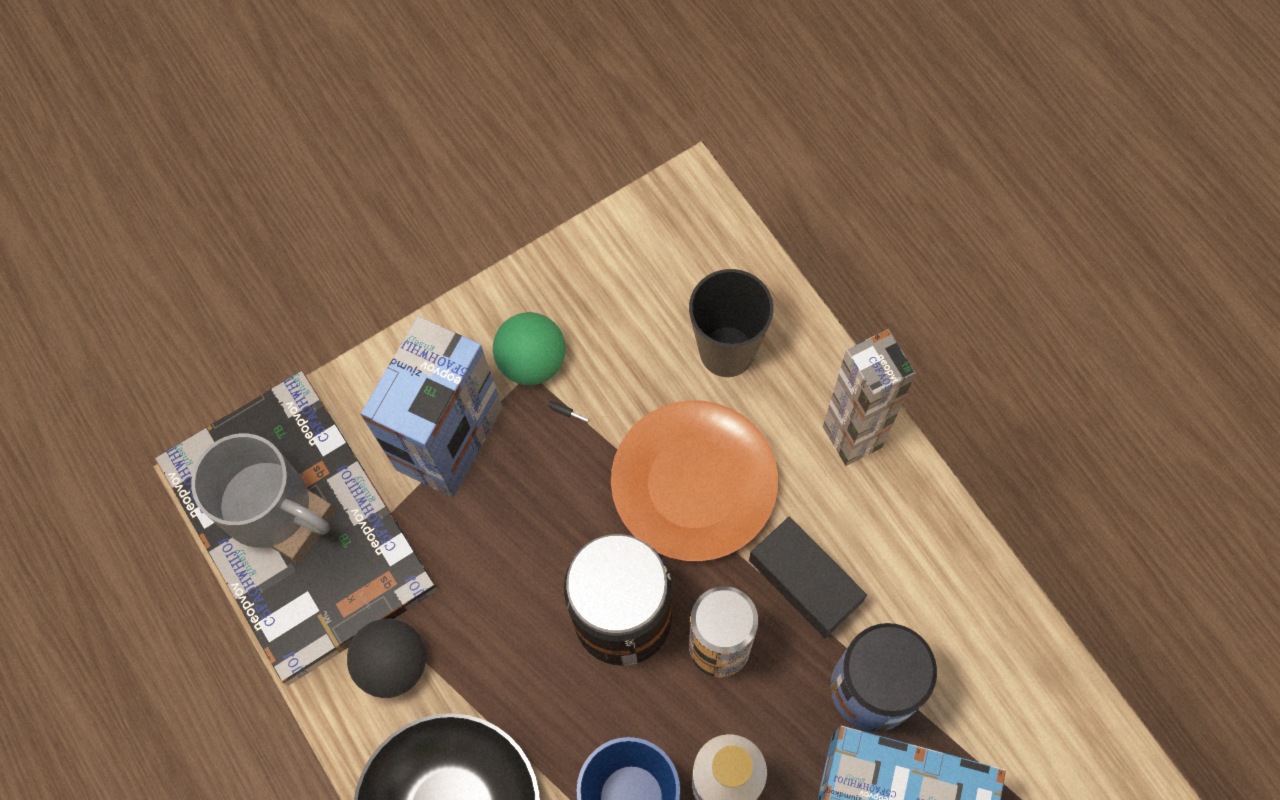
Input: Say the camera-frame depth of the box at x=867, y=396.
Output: around 1.16 metres
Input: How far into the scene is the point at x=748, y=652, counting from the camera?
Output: around 1.21 metres
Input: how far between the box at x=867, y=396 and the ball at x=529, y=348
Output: around 0.32 metres
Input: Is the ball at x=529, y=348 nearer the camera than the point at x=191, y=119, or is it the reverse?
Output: the ball at x=529, y=348
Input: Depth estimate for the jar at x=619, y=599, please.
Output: around 1.14 metres
